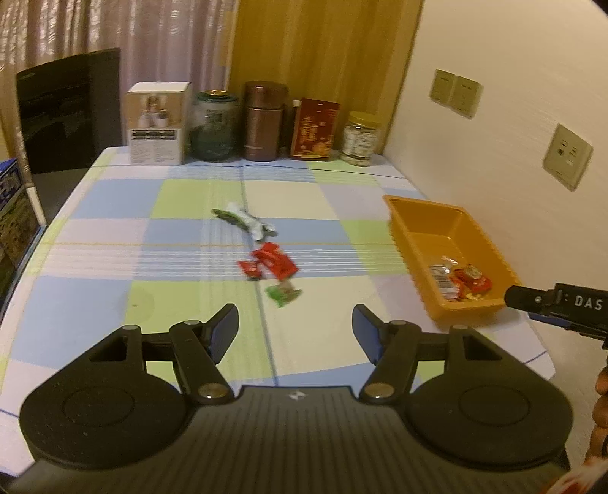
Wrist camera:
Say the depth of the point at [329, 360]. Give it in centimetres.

Around 30.7 cm

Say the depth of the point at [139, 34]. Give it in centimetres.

Around 100.7 cm

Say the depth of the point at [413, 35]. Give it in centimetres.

Around 62.3 cm

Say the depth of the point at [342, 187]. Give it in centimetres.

Around 64.8 cm

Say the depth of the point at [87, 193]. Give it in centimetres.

Around 47.4 cm

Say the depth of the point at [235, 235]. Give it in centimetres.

Around 46.0 cm

